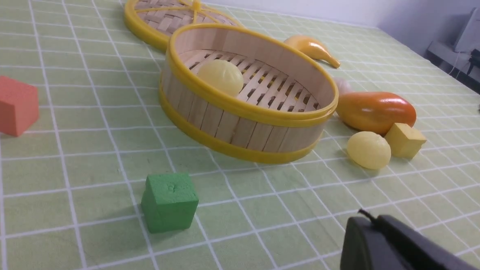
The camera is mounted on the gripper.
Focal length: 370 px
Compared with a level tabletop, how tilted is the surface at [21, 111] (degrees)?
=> 88 degrees
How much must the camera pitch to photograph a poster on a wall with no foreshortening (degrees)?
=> 33 degrees
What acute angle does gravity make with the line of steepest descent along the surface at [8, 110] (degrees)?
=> 1 degree
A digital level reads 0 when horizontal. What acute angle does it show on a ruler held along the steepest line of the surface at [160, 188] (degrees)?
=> 1 degree
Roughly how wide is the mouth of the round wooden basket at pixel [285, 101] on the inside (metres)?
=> 0.206 meters
